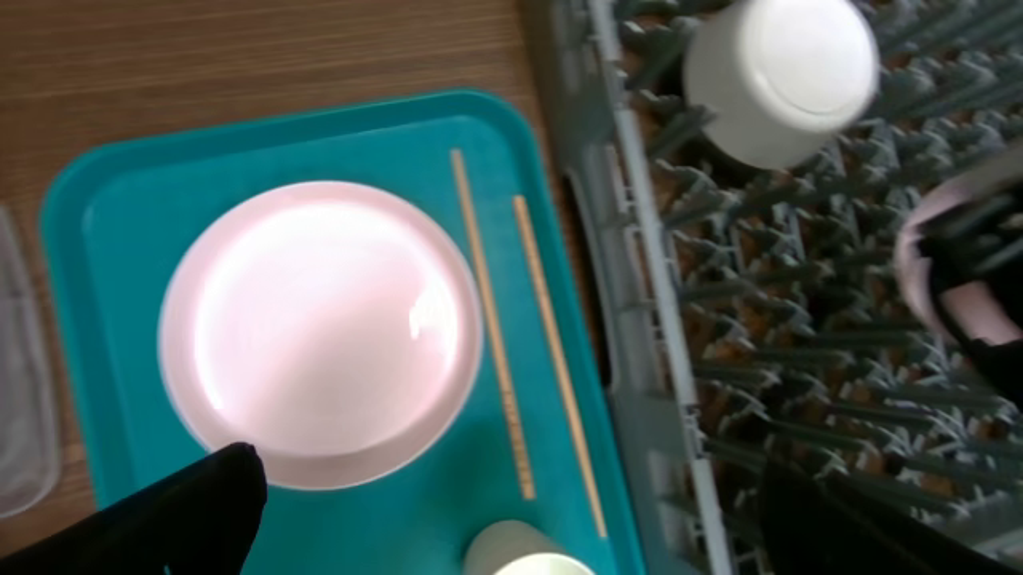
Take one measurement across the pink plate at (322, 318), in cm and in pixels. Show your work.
Real size ≈ 18.6 cm
Edge pixels: (184, 259), (461, 408)
Apparent size = sqrt((461 - 184)^2 + (408 - 259)^2) = 315 px
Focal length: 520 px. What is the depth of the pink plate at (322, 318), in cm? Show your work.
Depth = focal length * real size / apparent size = 520 * 18.6 / 315 = 30.7 cm
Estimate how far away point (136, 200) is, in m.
0.319
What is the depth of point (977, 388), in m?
0.382
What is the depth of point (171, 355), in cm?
29.8
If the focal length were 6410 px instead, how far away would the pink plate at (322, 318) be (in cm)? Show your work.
Depth = focal length * real size / apparent size = 6410 * 18.6 / 315 = 378.5 cm
